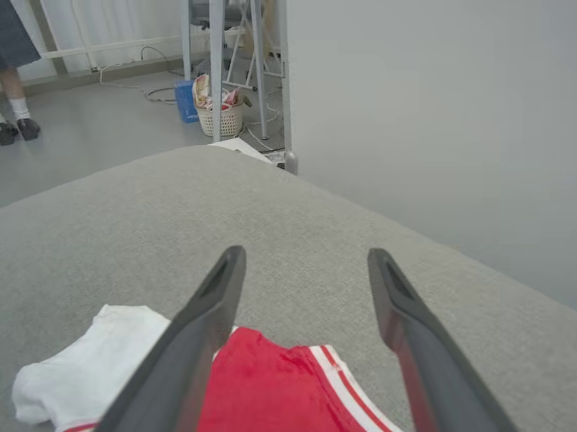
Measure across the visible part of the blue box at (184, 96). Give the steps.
True size ~ 21.4 cm
Endpoints: (183, 81), (188, 122)
Size in the image = sqrt((188 - 183)**2 + (122 - 81)**2) = 41 px
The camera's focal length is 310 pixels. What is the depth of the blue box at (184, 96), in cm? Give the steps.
Depth = focal length * true size / size in the image = 310 * 21.4 / 41 = 161.8 cm
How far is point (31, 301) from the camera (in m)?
0.289
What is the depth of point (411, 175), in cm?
57.1
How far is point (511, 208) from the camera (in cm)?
46.0
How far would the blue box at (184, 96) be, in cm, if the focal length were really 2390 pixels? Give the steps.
Depth = focal length * true size / size in the image = 2390 * 21.4 / 41 = 1247.5 cm
